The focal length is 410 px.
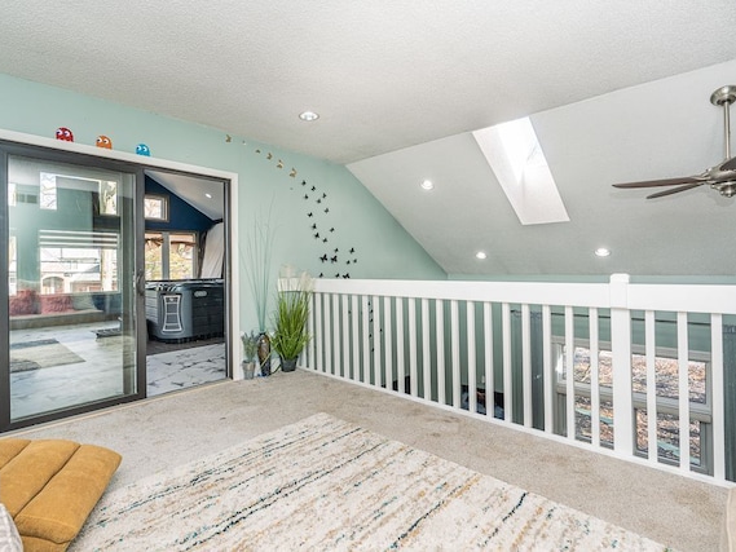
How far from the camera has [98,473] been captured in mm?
1783

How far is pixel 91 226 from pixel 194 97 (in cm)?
123

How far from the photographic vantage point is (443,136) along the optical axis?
3868 millimetres

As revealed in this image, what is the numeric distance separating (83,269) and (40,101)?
1156 mm

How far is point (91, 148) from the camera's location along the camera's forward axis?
2.89 metres

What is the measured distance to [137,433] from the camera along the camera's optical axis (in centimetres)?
253

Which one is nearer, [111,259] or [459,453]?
[459,453]

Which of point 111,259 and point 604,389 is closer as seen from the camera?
point 111,259

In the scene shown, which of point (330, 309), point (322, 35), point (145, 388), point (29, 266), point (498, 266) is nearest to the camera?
point (322, 35)

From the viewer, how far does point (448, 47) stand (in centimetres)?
232

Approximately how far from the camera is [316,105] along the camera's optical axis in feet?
10.2

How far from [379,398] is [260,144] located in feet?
8.57

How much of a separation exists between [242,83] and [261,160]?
125 cm

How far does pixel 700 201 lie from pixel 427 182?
2.51 m

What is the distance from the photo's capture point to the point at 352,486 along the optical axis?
1882 mm

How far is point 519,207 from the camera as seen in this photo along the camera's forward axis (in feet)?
15.1

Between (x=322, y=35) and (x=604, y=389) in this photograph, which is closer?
(x=322, y=35)

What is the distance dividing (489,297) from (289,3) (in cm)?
199

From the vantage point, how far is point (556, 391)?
656 cm

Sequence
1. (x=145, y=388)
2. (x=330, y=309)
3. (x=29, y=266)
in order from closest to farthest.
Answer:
(x=29, y=266) → (x=145, y=388) → (x=330, y=309)

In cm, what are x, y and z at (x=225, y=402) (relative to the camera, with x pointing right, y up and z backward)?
(-108, -96, -309)

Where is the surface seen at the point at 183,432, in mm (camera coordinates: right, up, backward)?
(-1160, -980, -2544)

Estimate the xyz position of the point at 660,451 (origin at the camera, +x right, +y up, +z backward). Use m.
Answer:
(4.16, -2.51, -5.89)
